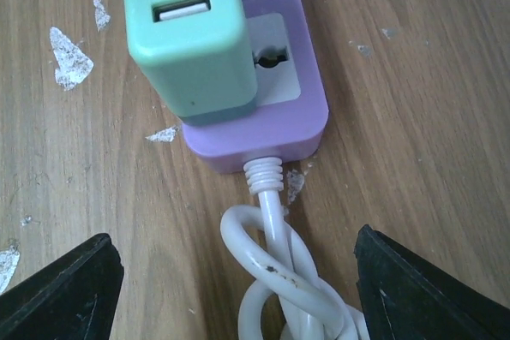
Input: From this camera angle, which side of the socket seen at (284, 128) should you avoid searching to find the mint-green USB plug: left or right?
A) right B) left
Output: A)
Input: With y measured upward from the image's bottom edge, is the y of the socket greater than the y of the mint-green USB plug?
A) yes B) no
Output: B)
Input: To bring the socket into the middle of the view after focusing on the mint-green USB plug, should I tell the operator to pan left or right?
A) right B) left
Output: A)
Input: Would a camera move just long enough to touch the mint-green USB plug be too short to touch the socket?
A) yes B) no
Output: A)
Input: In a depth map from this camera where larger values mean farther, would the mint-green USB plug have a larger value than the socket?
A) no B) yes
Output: A)
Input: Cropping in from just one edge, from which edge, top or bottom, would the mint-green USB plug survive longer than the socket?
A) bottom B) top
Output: A)
